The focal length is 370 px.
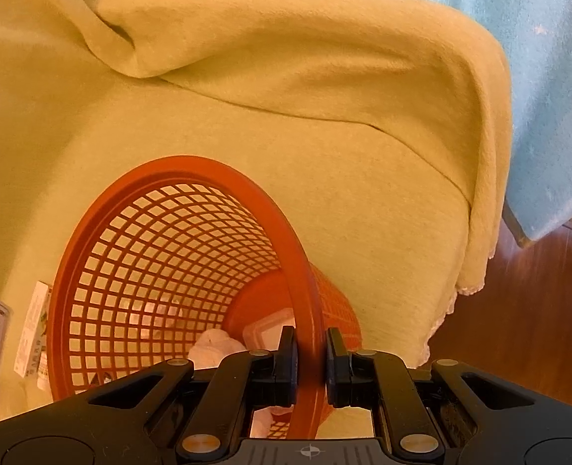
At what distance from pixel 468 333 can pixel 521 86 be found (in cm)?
47.7

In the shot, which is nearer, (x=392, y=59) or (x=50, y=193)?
(x=392, y=59)

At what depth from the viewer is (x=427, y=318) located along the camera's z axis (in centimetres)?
31.1

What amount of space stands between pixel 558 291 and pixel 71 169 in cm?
97.3

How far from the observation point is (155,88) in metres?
0.448

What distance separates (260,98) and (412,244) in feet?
0.764

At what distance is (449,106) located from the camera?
0.949 ft

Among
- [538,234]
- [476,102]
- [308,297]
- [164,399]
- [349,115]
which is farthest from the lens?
[538,234]

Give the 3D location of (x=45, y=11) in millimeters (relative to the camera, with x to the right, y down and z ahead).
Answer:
(-340, -301, 324)

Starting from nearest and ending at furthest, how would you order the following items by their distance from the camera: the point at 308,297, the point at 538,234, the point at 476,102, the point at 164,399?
1. the point at 164,399
2. the point at 308,297
3. the point at 476,102
4. the point at 538,234

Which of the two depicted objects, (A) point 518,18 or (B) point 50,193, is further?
(B) point 50,193

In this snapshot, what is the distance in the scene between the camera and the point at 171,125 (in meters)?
0.420

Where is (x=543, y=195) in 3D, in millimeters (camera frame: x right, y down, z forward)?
(432, -59, 469)

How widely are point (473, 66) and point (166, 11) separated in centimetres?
31.9

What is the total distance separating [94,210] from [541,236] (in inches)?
26.83

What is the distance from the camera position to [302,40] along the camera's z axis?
29.6cm

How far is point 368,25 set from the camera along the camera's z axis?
0.253 meters

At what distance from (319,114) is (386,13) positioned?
150mm

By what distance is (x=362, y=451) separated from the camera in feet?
0.161

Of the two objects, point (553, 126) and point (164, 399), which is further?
point (553, 126)

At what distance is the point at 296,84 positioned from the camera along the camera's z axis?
348 mm

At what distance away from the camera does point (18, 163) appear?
1.475ft

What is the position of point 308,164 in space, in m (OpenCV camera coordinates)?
(0.024, -0.074, 0.373)
